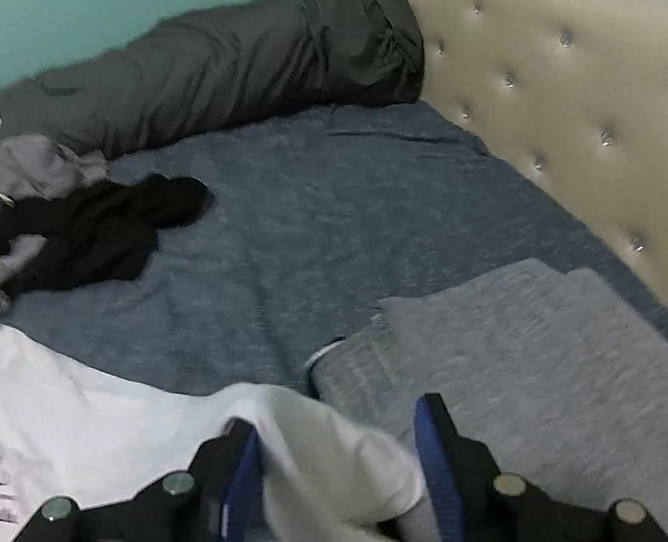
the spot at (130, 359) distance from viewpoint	40.1 centimeters.
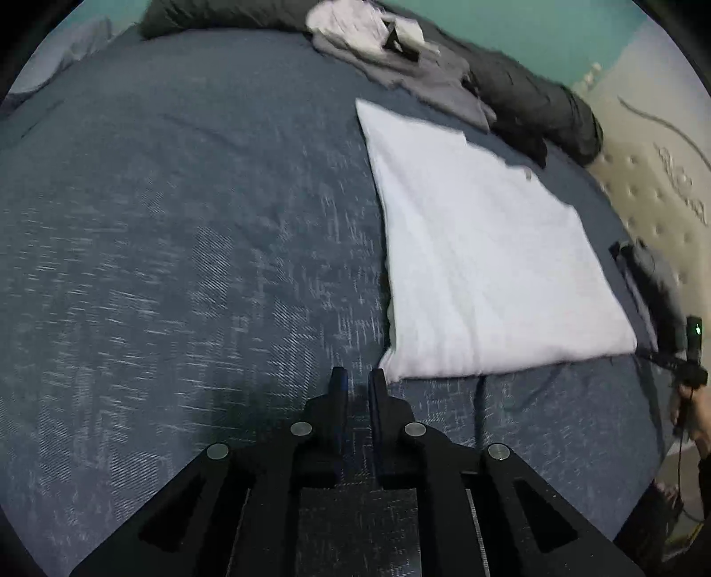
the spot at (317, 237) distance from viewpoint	17.3 centimeters.
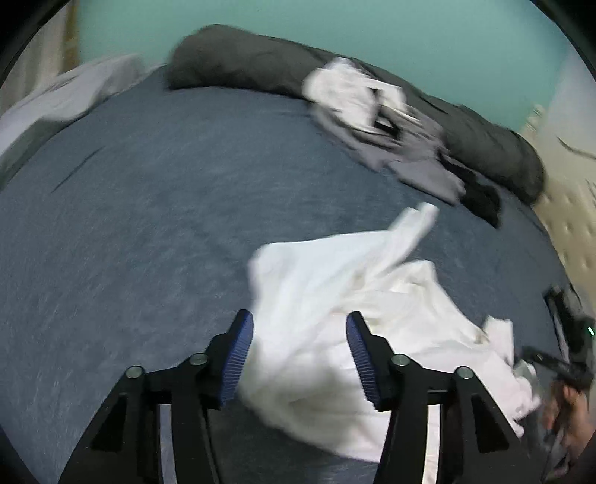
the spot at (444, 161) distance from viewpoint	51.7 centimeters.
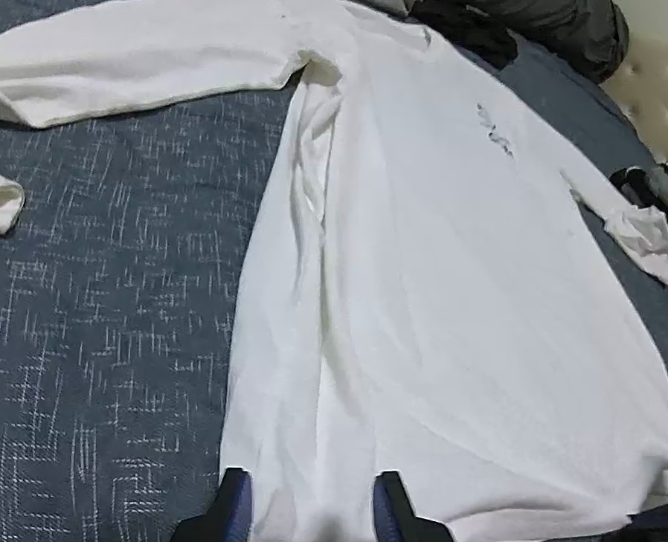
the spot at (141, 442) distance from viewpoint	15.7 centimeters.
